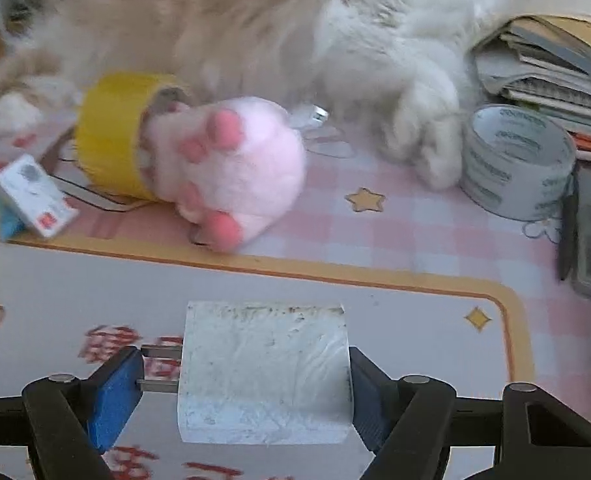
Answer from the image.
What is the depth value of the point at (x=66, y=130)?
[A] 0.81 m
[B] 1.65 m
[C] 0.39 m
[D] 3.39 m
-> C
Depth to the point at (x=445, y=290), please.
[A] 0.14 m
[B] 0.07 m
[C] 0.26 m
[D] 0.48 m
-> C
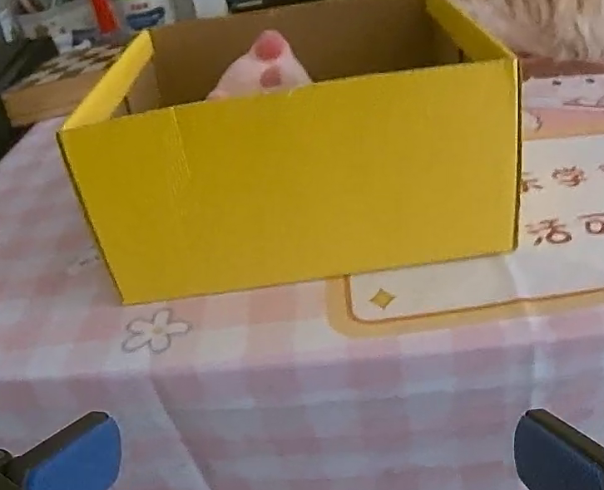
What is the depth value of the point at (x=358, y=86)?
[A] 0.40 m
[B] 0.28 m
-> B
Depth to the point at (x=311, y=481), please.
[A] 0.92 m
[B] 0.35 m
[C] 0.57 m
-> B
